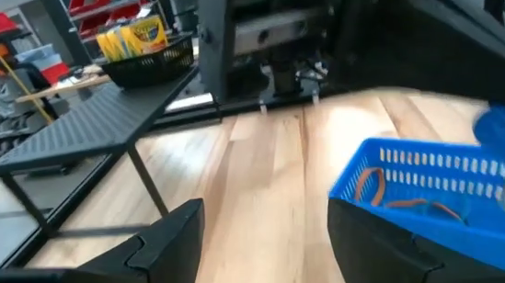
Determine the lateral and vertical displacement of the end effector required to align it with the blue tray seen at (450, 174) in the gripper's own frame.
0.203 metres right; 0.059 metres down

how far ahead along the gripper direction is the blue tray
0.183 metres

